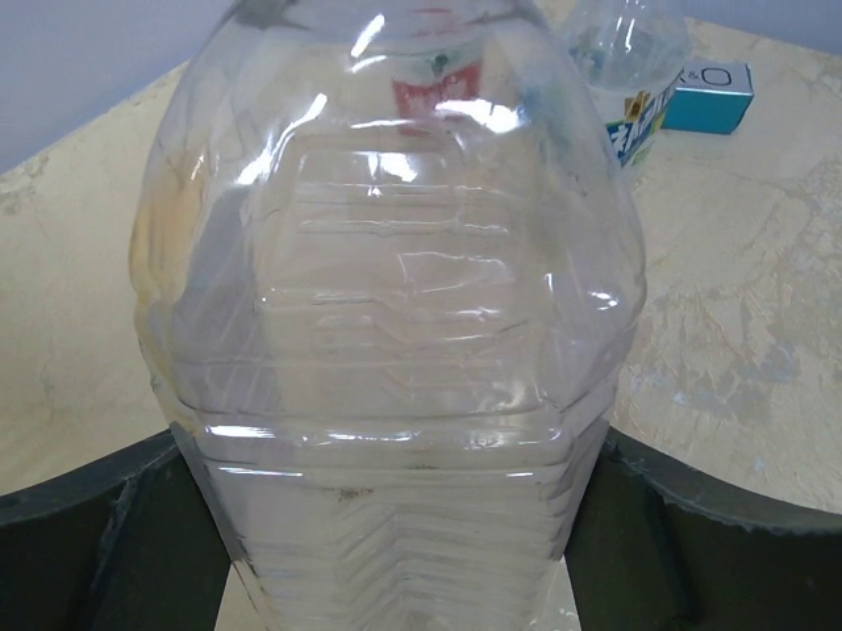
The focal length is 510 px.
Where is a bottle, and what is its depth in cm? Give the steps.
Pixel: (626, 45)
Edges: (593, 97), (690, 50)
Apparent size = √((690 − 593)² + (97 − 50)²) = 108 px
Physical size ≈ 5.9 cm
Distance from the camera = focal length × physical size ÷ apparent size = 510 × 5.9 ÷ 108 = 27.9 cm
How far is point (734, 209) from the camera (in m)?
0.40
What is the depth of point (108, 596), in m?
0.08
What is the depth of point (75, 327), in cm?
36.4
